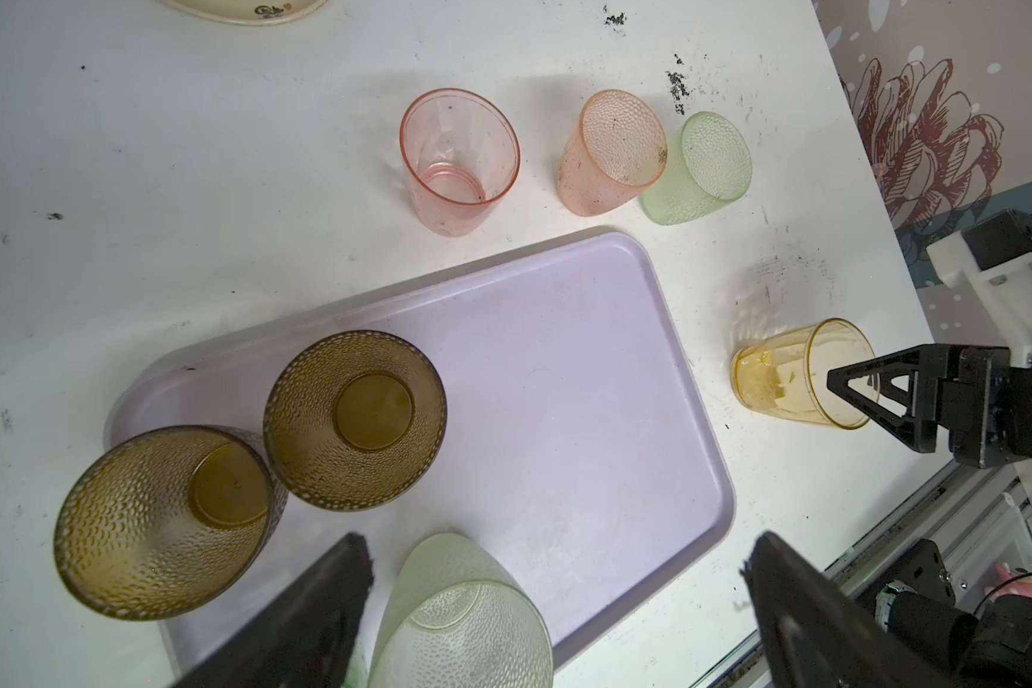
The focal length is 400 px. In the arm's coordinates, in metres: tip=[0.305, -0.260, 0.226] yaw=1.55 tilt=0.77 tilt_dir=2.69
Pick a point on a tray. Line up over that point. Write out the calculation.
Tray: pixel (546, 378)
Going straight down, the gripper lands at: (447, 461)
Error right in the image ≈ 0.075 m
Error up in the image ≈ 0.058 m
Image right, in the arm's axes = (cos(yaw), sin(yaw)) = (cos(1.55), sin(1.55)) = (0.021, 1.000)
Image up, in the arm's axes = (-sin(yaw), cos(yaw)) = (-1.000, 0.021)
Move = error right × image right + error up × image up = 0.075 × (0.021, 1.000) + 0.058 × (-1.000, 0.021) = (-0.056, 0.076) m
Target = tip + move = (0.305, -0.260) + (-0.056, 0.076) = (0.249, -0.184) m
Length of the move = √((-0.056)² + 0.076²) = 0.094 m
Already lined up (within 0.02 m)? 0.094 ≥ 0.02, so no
